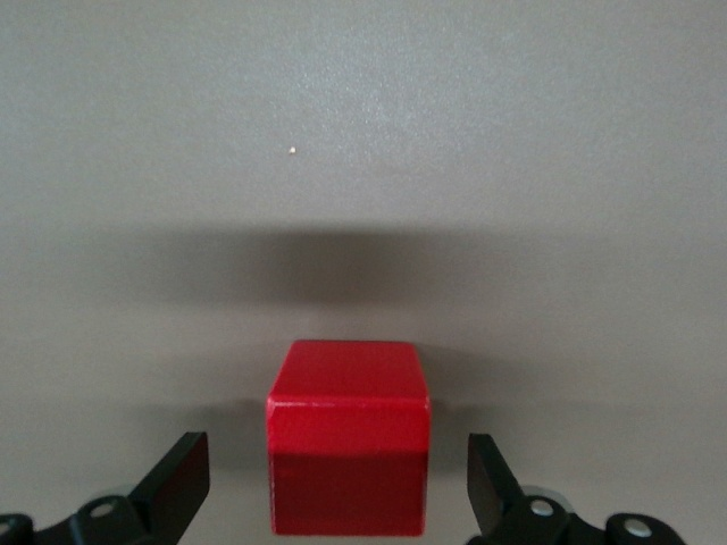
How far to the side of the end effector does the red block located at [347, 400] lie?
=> Right by 4 millimetres.
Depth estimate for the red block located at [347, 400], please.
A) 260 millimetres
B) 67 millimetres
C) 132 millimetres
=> C
